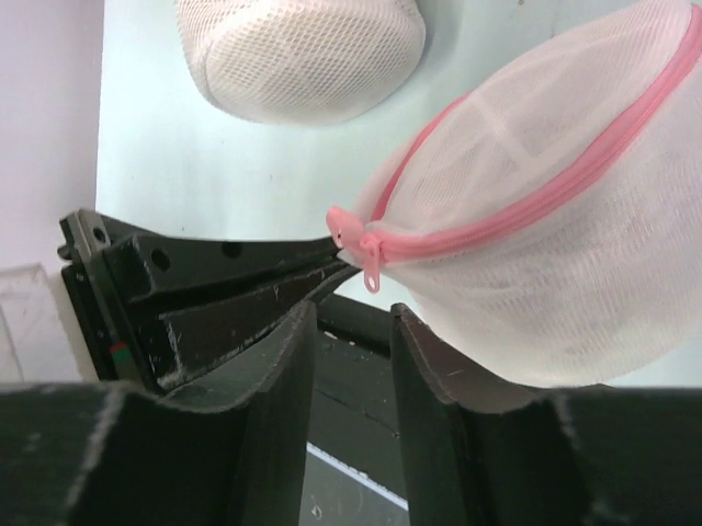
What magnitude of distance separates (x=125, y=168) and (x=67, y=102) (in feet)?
0.474

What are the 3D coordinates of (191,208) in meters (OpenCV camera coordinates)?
(-0.200, -0.070, 0.519)

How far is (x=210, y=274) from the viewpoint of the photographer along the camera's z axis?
0.522ft

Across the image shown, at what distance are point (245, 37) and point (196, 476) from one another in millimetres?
258

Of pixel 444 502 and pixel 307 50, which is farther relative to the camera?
pixel 307 50

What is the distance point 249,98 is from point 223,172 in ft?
0.660

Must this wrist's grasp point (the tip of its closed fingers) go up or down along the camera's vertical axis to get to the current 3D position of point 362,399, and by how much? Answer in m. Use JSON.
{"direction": "down", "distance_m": 0.105}

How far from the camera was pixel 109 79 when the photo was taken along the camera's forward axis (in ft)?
1.985

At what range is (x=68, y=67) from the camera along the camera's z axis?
0.609 metres

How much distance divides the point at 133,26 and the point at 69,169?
0.236 metres

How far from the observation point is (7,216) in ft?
1.967

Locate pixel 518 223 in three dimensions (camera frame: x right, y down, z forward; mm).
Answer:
(51, -14, 136)

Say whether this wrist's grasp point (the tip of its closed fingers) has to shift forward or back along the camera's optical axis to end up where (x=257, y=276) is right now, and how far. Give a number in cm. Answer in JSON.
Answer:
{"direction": "forward", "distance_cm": 2.5}

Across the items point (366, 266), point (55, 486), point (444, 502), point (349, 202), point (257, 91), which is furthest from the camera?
point (349, 202)

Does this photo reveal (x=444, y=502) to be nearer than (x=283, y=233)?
Yes

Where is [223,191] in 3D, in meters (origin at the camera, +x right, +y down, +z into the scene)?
(-0.150, -0.085, 0.484)

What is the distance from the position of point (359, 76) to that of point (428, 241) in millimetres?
185

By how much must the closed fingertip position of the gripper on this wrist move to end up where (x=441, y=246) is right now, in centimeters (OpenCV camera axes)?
(3.0, -2.4, -0.4)

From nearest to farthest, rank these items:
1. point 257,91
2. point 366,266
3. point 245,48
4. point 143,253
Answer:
point 143,253 → point 366,266 → point 245,48 → point 257,91

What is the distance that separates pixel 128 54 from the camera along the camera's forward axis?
57.2 centimetres

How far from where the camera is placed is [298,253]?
188 mm

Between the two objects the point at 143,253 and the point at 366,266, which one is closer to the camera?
the point at 143,253

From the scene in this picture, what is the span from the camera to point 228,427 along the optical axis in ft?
0.164

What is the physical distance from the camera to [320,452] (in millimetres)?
424

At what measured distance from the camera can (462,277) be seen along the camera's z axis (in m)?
0.154

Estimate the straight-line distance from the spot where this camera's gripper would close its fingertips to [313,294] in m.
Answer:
0.045

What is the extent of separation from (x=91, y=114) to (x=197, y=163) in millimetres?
283
